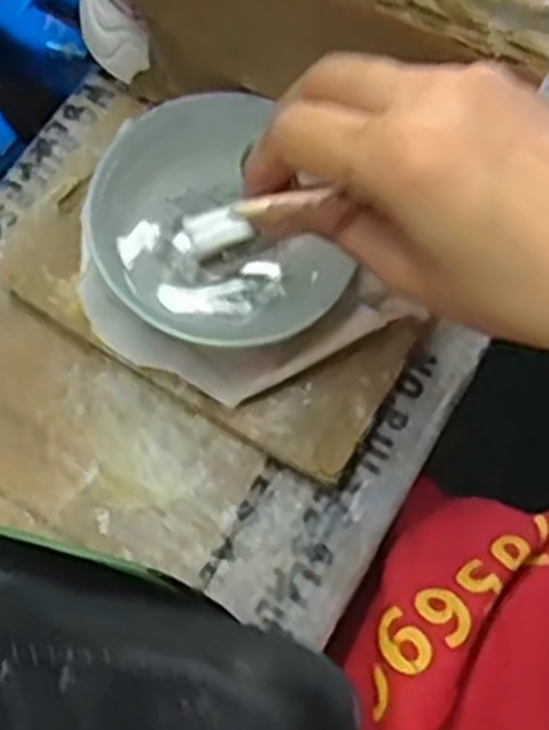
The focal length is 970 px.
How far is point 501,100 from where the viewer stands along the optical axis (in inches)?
10.54

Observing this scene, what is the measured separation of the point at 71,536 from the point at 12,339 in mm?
93

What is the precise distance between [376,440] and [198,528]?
88mm

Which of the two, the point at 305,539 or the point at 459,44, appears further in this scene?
the point at 305,539

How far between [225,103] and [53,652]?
25.0 centimetres

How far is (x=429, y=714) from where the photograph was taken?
403mm

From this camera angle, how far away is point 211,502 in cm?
41.3

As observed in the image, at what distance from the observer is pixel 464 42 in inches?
11.86

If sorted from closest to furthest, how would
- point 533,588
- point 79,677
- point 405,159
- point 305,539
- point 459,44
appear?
point 79,677 → point 405,159 → point 459,44 → point 305,539 → point 533,588

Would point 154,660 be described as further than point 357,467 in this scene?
No

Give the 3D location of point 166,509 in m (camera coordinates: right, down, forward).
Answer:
(-0.046, 0.061, 0.411)

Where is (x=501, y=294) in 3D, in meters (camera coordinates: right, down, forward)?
(0.061, -0.019, 0.267)

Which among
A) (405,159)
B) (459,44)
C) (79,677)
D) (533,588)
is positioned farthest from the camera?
(533,588)

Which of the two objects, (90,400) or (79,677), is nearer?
(79,677)

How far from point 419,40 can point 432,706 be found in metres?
0.259

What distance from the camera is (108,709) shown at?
229mm

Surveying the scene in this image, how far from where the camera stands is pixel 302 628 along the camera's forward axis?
15.89 inches

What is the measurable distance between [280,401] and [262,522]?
2.02 inches

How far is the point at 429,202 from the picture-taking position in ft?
0.853

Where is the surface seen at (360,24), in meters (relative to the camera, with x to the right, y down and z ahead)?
(0.028, -0.111, 0.313)

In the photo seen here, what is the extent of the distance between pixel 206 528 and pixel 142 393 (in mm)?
65

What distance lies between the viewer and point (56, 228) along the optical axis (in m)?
0.446

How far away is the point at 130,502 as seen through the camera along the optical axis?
0.410m
